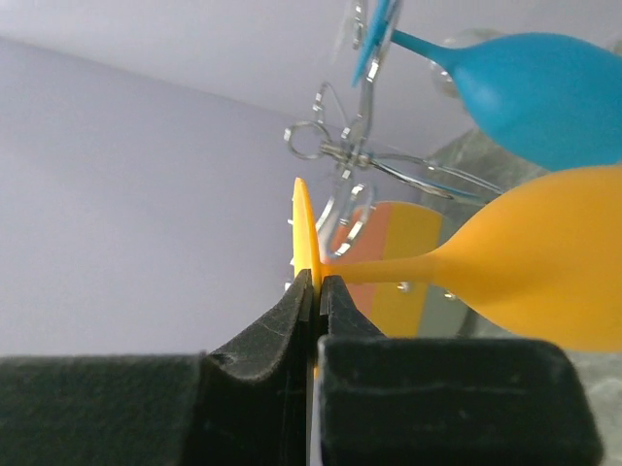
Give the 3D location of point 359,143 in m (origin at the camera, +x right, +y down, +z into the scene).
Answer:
(0.037, -0.068, 0.318)

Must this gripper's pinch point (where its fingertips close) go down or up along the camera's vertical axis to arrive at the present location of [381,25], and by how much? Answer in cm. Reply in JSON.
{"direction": "up", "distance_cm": 13.4}

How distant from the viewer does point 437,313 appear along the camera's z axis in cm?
60.7

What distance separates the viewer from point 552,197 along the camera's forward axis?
6.04 inches

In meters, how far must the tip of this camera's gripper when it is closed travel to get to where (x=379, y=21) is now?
0.16

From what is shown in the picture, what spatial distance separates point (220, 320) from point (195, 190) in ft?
0.80

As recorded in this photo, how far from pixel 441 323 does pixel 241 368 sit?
58.8 centimetres

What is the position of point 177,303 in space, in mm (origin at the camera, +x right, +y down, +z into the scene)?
(-235, 125, 764)

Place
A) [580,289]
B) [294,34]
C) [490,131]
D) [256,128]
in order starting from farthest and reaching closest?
[256,128]
[294,34]
[490,131]
[580,289]

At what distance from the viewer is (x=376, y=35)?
0.23m

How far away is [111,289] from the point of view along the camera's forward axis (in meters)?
0.74

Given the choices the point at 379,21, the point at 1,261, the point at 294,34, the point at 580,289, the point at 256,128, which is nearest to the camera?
the point at 580,289

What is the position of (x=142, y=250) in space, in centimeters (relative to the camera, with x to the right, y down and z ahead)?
(-29.5, 3.2, 76.1)

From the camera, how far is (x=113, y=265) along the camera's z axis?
74.6 cm

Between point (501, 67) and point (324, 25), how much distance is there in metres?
0.40

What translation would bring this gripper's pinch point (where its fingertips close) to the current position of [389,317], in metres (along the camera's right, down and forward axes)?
(0.106, 0.102, 0.441)

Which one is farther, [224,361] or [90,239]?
[90,239]

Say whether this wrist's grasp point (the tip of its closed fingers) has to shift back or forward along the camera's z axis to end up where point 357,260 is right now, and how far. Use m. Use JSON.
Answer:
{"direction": "forward", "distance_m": 0.428}

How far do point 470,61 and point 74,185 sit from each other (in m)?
0.71

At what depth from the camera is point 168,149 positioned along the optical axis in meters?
0.80

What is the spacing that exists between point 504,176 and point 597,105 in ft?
1.39

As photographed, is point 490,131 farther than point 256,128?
No

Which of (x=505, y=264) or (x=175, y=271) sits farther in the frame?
(x=175, y=271)

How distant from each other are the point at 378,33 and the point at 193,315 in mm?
643

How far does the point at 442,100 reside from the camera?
0.70 meters

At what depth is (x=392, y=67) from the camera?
644 millimetres

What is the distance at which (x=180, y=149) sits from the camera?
0.81m
